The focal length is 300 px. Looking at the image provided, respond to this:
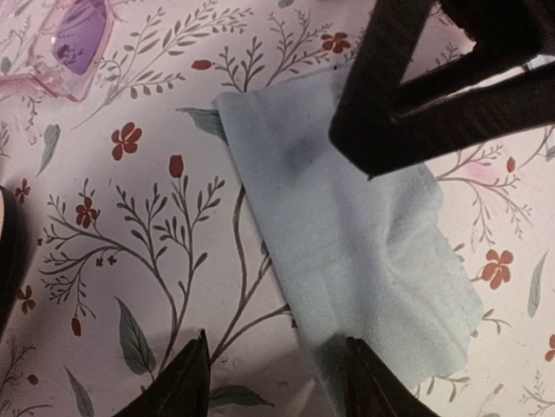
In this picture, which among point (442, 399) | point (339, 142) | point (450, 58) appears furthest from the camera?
point (450, 58)

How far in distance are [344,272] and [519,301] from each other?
85 mm

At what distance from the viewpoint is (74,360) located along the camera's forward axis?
0.097 m

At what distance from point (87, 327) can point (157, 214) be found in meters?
0.059

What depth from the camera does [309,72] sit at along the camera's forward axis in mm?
118

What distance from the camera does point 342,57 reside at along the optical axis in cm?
11.9

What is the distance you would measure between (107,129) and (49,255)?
0.064m

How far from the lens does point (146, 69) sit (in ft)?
0.403

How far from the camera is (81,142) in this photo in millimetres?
117

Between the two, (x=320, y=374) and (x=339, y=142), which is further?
(x=320, y=374)

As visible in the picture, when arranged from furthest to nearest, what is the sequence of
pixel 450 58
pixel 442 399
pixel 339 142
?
pixel 450 58
pixel 442 399
pixel 339 142

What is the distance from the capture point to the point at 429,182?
10.3 centimetres

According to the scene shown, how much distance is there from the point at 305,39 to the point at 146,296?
0.130m

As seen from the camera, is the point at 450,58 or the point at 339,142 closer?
the point at 339,142

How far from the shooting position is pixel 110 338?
99 mm

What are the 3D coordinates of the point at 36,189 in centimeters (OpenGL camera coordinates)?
(-11.8, 0.7, -11.4)

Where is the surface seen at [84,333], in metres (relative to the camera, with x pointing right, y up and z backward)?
(-0.081, -0.055, -0.100)

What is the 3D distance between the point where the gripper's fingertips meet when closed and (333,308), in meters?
0.026

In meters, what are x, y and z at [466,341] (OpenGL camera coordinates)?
(0.077, -0.055, -0.093)

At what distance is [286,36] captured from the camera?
12.3cm

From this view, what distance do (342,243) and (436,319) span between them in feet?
0.159

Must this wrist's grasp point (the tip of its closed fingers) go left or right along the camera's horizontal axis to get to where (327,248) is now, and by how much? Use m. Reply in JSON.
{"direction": "right", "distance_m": 0.018}

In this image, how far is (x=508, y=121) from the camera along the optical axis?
4.5 centimetres

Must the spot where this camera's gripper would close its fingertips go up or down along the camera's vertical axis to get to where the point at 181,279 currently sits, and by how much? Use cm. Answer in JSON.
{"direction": "up", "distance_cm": 2.4}

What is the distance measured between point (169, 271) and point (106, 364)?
0.052 m

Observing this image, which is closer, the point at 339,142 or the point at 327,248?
the point at 339,142

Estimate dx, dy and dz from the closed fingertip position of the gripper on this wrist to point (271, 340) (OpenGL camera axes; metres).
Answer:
(-0.001, 0.003, -0.004)
